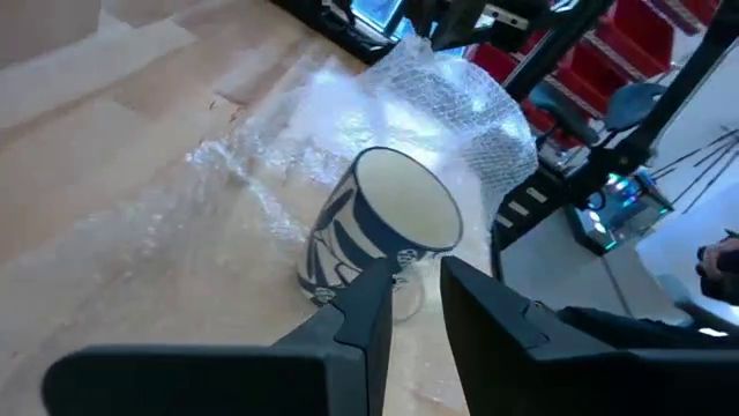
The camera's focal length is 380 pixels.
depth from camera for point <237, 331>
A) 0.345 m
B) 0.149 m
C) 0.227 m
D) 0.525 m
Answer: C)
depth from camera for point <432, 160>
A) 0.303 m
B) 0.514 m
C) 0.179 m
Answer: B)
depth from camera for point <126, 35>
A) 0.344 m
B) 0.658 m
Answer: A)
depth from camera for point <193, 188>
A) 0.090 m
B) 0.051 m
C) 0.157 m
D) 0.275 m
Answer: D)
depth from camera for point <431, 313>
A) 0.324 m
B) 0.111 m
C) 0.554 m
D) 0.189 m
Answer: A)
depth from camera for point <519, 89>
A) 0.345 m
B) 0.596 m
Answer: B)
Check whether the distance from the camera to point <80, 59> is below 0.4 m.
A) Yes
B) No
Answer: A)
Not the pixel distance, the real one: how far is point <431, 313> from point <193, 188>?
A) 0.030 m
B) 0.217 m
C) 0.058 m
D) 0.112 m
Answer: B)
